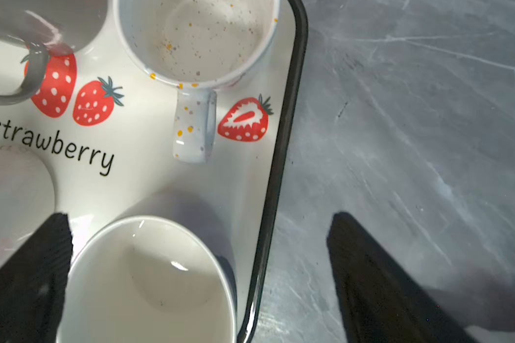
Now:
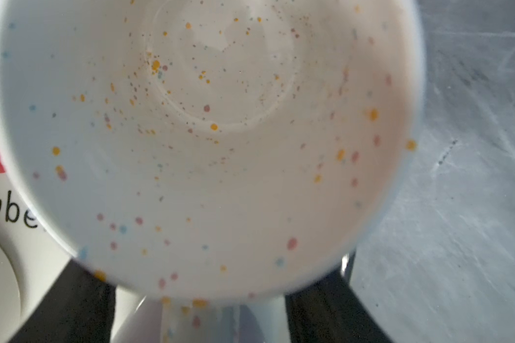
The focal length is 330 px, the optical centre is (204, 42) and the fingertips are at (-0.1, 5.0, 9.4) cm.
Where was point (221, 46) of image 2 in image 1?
[208, 37]
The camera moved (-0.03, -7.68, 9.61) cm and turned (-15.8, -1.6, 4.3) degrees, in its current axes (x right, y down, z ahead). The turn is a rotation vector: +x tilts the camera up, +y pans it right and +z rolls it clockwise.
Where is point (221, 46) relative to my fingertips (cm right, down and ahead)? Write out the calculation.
In image 1: (208, 37)
Lens distortion: small
With the camera's turn undone = (208, 37) rotated by (15.8, 1.6, -4.3) degrees = (214, -57)
Shift in y = -57 - 46 = -103 px
Pixels from centre = -57 - 42 = -99 px
Depth = (focal length * move down - pixels from centre * move ahead) / shift = (330 * (-7.68) - (-99) * 9.61) / (-103) = (-2534.4 - (-951.39)) / (-103) = -1583.01 / (-103) = 15.4 cm
Right of the camera = (x - centre x) * depth / focal length = (221 - 204) * 15.4 / 330 = 0.8 cm
Down from the camera = (y - centre y) * depth / focal length = (46 - 42) * 15.4 / 330 = 0.2 cm
Offset = (right, down, depth) - fingertips = (0.8, 0.2, 15.4) - (-0.1, 5.0, 9.4) = (0.9, -4.8, 6.0) cm
Would the fingertips close on that exact spot? no
